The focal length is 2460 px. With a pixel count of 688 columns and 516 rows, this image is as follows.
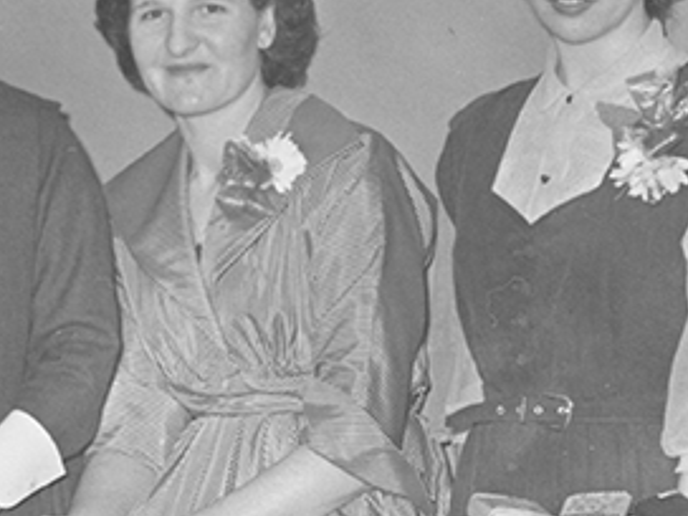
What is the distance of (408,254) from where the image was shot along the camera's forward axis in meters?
3.88

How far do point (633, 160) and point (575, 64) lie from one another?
253mm

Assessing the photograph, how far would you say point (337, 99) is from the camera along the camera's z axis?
4.75 meters

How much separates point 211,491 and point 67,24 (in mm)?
1340

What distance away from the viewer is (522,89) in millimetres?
4353

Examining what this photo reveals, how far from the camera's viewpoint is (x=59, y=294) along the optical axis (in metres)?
3.90

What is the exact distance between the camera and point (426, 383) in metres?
4.01

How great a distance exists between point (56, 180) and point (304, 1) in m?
0.50

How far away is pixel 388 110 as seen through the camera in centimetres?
474

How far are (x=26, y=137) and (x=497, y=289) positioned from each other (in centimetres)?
82

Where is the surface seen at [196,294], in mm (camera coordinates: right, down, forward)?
(-230, 57, 3852)

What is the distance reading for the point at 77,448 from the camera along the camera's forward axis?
3.84 meters

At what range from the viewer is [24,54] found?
191 inches

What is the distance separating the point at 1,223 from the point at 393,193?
63 cm

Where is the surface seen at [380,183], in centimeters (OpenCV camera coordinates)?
(6, -12, 390)

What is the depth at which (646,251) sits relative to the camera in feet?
13.1

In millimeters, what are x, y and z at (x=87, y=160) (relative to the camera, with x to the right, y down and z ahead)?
(-413, -158, 3965)

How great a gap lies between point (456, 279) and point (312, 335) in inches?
19.8
